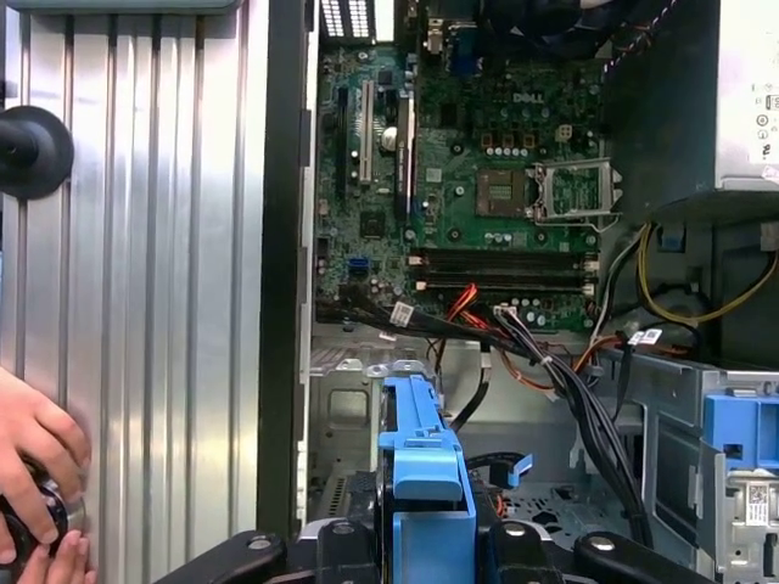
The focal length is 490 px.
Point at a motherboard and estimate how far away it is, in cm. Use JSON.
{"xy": [450, 189], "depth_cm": 41.9}
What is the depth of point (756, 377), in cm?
26.7
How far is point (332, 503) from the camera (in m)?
0.366
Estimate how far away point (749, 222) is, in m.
0.375
